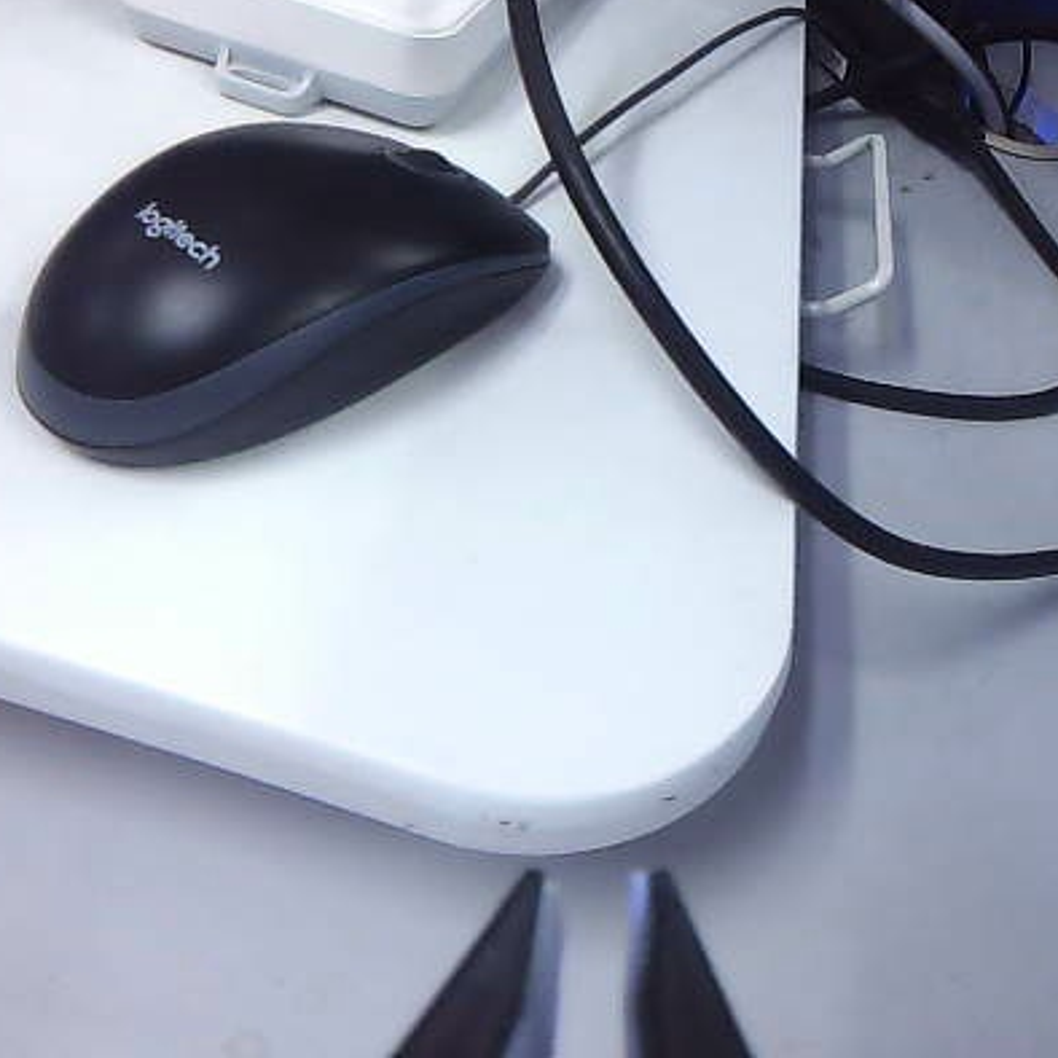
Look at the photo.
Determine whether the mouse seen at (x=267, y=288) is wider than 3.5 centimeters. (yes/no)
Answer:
yes
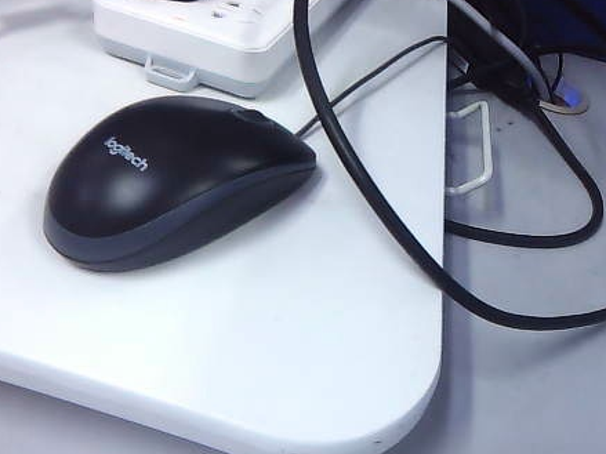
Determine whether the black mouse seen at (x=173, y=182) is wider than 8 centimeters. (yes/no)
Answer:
no
